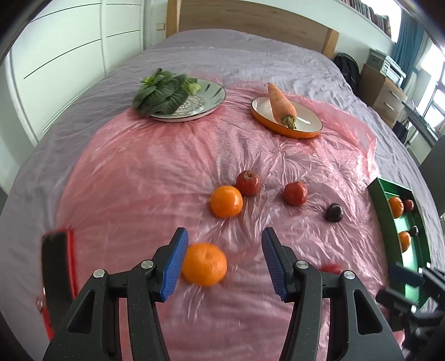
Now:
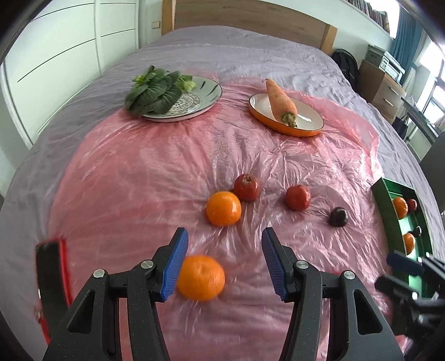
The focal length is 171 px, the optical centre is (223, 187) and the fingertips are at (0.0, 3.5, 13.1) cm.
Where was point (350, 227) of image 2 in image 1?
[346, 222]
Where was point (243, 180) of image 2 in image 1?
[245, 176]
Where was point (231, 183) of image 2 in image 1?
[234, 179]
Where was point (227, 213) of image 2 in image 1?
[229, 206]
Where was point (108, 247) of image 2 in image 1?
[116, 235]
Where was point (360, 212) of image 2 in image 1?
[356, 209]
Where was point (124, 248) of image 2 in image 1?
[132, 237]
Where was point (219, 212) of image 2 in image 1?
[223, 204]
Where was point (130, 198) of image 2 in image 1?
[139, 191]
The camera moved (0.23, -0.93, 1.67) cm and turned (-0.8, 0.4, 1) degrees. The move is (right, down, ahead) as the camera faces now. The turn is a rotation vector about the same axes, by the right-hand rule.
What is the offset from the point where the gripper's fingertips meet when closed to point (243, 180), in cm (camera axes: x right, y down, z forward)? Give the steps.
Match in image 1: (245, 176)
Lens distortion: small
Corrected for the turn = (245, 176) rotated by (0.8, -0.4, -1) degrees = (244, 173)
Shift in y = 173 - 180 = -7 px, too small to triangulate
Estimated depth ≈ 19.2 cm
Right of the camera = (x - centre x) · depth / focal length = (243 - 223) · 19.2 / 171 = 2.2 cm
Down from the camera = (y - centre y) · depth / focal length = (180 - 187) · 19.2 / 171 = -0.8 cm
Offset = (right, down, depth) - fingertips = (2.2, -0.8, 19.2) - (0.0, 3.5, 13.1) = (2.2, -4.3, 6.1) cm
Between the fingers? no
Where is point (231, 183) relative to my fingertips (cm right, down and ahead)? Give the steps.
Match in image 1: (234, 179)
Lens distortion: small
Corrected for the turn = (234, 179) rotated by (0.8, -0.4, -1) degrees = (233, 176)
Shift in y = 176 - 183 = -7 px, too small to triangulate
Estimated depth ≈ 20.8 cm
Right of the camera ≈ 1.1 cm
Down from the camera ≈ -0.4 cm
Offset = (right, down, depth) - fingertips = (1.1, -0.4, 20.8) - (0.0, 3.5, 13.1) = (1.1, -3.9, 7.7) cm
Between the fingers? no
